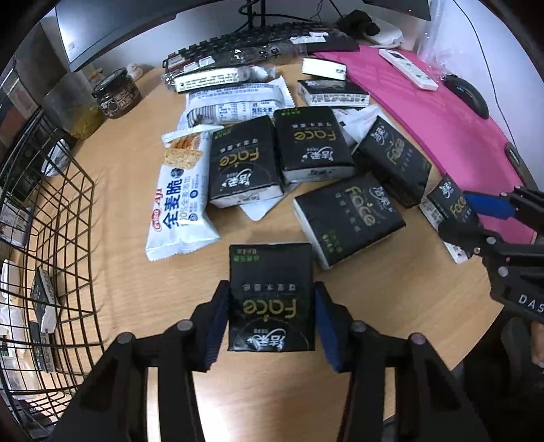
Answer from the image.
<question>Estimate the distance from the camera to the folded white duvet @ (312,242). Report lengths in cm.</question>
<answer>I don't see the folded white duvet anywhere in the frame.</answer>
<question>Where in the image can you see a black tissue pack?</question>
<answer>(271,295)</answer>
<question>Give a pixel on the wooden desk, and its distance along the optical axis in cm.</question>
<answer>(135,272), 13.6 cm</answer>
